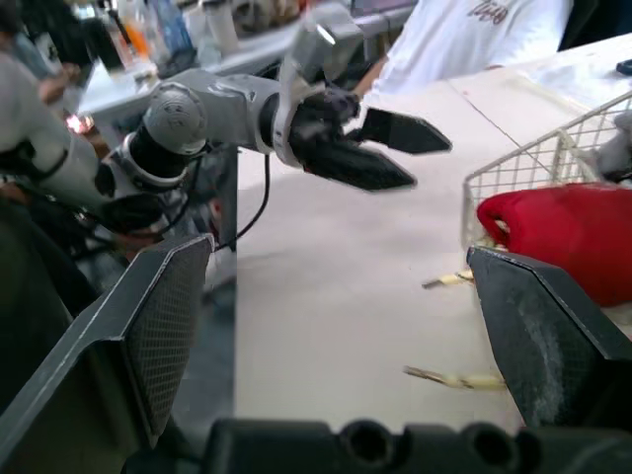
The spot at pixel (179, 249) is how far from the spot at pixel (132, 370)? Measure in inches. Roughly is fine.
about 1 inch
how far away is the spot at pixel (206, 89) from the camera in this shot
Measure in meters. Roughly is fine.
about 0.33 meters
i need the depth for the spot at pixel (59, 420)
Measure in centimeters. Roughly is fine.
about 5 centimeters
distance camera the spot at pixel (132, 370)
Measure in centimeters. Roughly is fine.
about 6 centimeters
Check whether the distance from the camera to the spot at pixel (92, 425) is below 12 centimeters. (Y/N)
Y
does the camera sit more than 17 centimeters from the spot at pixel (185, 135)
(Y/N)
Y
